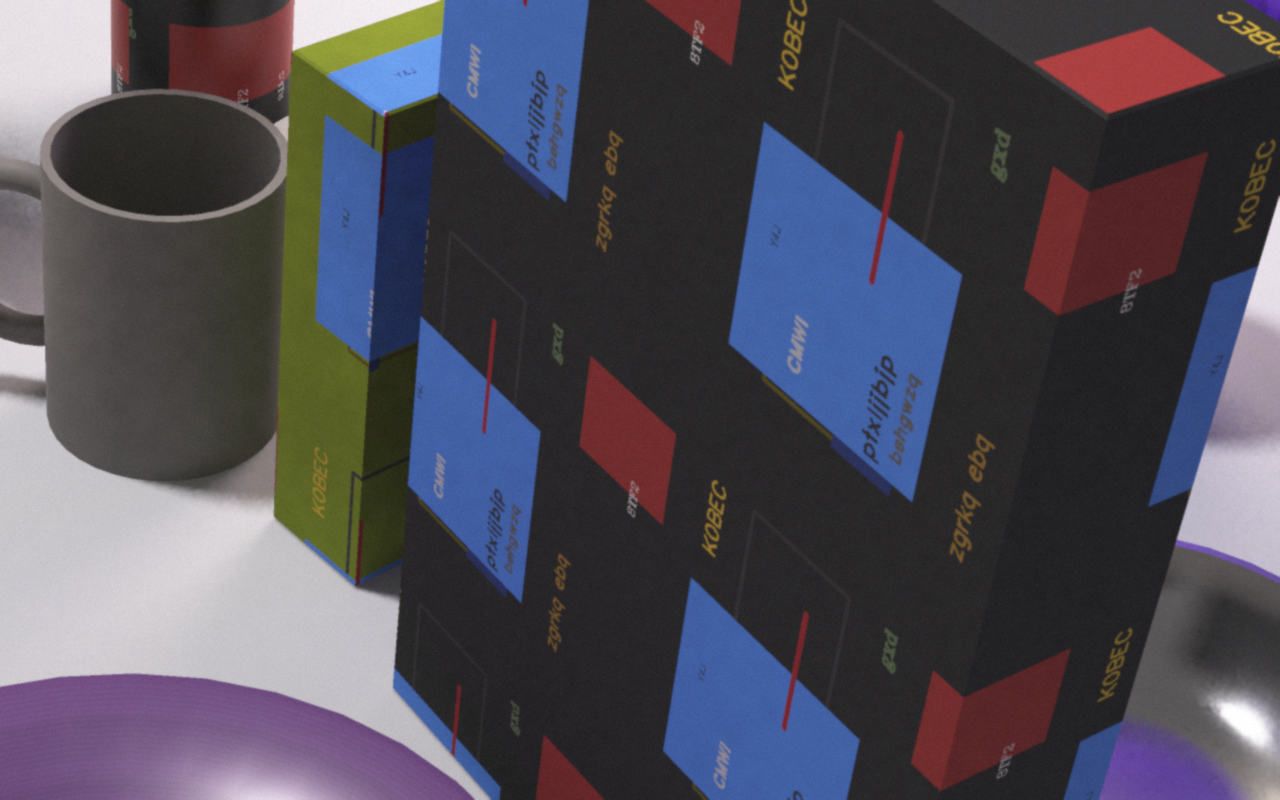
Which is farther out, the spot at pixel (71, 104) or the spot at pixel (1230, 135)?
spot at pixel (71, 104)

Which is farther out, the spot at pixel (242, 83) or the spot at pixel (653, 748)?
spot at pixel (242, 83)

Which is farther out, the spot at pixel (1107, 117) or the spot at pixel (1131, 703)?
spot at pixel (1131, 703)

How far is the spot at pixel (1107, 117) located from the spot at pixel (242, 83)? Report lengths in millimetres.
552

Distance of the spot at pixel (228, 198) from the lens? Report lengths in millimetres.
865

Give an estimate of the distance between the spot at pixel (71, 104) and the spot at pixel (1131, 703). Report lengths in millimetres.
462

